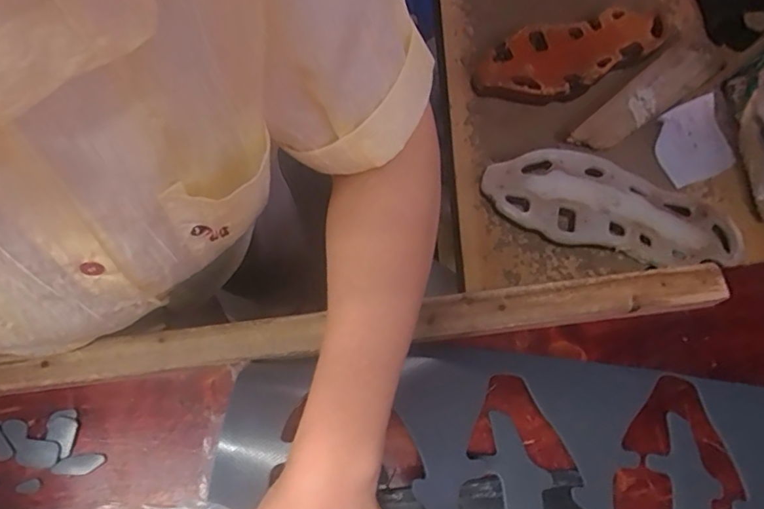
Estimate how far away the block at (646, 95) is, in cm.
63.6
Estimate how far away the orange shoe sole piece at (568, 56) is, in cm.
65.4
